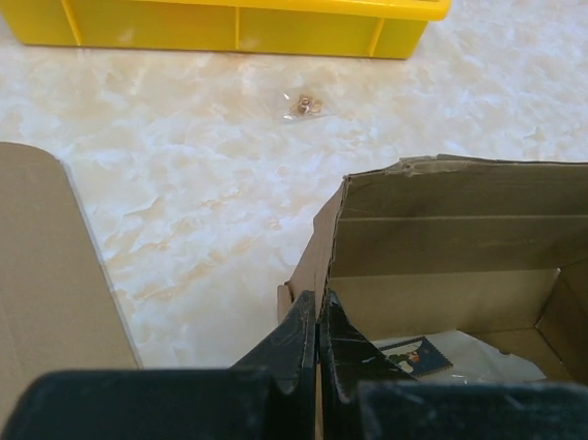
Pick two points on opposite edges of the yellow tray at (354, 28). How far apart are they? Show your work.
Actual size ≈ 33.6 cm
Opposite edges: (11, 28), (423, 28)
Apparent size = 423 - 11 = 412 px
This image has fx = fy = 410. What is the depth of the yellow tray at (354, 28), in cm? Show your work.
Distance = focal length * actual size / apparent size = 410 * 33.6 / 412 = 33.4 cm
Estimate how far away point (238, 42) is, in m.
0.35
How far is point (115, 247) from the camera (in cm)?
25.5
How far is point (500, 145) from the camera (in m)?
0.37
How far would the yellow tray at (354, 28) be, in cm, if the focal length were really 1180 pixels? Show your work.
Distance = focal length * actual size / apparent size = 1180 * 33.6 / 412 = 96.2 cm
